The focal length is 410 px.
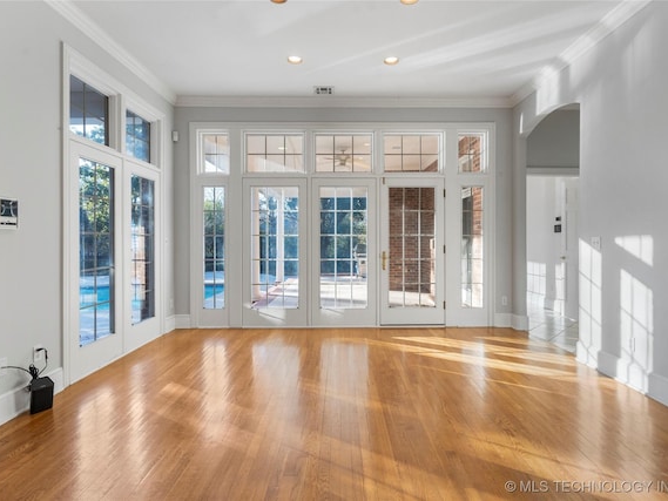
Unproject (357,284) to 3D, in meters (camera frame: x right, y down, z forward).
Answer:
(0.32, 0.46, 5.53)

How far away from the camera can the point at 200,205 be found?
18.2 ft

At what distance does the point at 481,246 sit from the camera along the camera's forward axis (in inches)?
216

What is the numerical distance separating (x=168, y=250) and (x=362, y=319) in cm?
268

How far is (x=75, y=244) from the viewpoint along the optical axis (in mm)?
3448

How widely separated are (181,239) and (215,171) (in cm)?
102

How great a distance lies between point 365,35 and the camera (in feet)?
12.5

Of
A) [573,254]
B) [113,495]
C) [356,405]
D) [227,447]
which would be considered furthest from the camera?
[573,254]

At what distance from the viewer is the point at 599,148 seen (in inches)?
143

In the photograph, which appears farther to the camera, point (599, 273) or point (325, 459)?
point (599, 273)

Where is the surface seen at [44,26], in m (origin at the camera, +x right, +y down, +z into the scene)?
(-2.15, -1.66, 3.11)

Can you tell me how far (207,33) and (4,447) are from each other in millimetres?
3478

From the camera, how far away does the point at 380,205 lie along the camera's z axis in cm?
549

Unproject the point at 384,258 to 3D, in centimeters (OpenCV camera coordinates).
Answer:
(68, 11, 549)

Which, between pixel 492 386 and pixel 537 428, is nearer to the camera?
pixel 537 428

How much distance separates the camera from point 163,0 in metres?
3.29

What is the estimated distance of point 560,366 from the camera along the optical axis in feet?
12.3

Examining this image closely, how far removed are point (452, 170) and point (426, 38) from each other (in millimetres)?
2027

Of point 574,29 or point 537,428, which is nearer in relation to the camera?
point 537,428

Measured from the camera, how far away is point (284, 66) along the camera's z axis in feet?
14.7

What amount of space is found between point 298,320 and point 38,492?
3.71m

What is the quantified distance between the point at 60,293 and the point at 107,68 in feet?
7.21

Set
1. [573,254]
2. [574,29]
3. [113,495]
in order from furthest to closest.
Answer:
[573,254]
[574,29]
[113,495]
